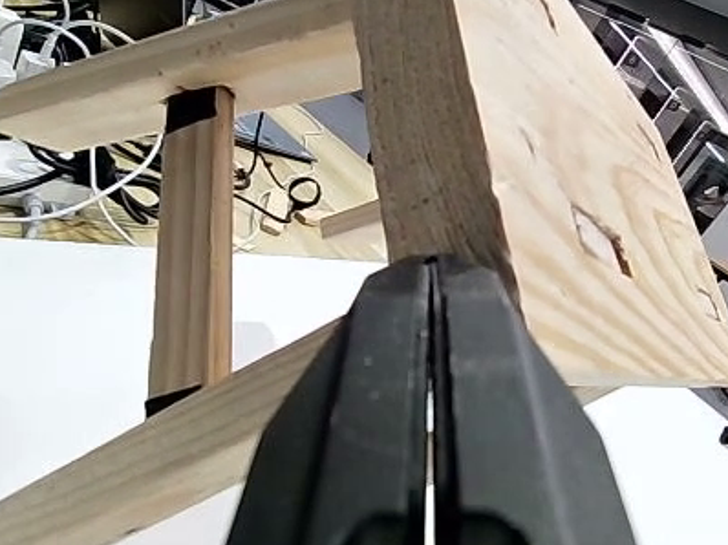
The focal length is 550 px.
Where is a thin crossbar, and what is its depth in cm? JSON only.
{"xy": [194, 244], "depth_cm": 19.3}
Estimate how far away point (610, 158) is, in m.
0.181
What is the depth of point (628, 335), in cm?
13.1
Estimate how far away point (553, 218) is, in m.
0.118
